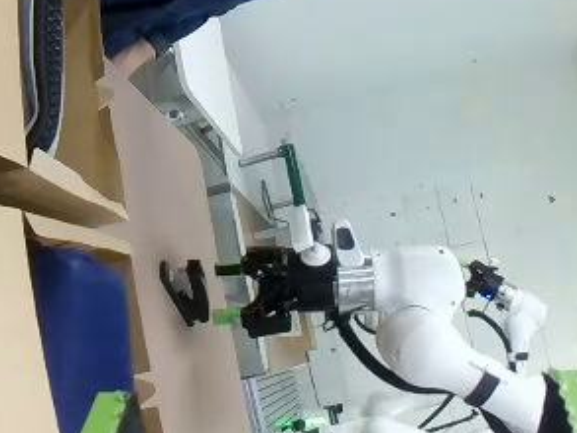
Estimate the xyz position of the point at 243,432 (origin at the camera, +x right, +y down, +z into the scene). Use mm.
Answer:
(-77, 355, 1142)

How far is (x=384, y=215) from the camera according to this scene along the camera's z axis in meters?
3.66

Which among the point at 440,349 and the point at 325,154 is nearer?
the point at 440,349

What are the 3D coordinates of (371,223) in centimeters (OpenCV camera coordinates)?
(42.4, 3.6, 366.3)

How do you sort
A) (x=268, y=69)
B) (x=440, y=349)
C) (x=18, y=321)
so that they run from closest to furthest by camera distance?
(x=18, y=321)
(x=440, y=349)
(x=268, y=69)

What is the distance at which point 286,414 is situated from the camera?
2509 mm

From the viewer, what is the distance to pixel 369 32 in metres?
3.37

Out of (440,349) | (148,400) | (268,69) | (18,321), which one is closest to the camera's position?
(18,321)

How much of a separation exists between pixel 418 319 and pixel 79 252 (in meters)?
0.59

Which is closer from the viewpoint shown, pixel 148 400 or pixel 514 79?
pixel 148 400

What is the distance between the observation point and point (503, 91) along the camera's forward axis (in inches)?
145.35

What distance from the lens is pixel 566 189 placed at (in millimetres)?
3525

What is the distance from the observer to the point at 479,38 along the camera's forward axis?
3477 millimetres

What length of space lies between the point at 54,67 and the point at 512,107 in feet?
11.50

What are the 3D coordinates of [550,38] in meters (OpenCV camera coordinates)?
(1.375, -0.941, 3.518)

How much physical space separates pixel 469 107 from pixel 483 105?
0.08 meters

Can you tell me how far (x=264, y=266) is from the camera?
97.2cm

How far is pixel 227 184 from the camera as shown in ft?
7.24

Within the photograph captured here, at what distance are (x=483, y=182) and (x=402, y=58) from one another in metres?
0.77

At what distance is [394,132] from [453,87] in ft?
1.35

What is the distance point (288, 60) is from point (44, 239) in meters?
3.19

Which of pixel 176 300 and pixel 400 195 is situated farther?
pixel 400 195

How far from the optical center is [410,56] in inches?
141.12
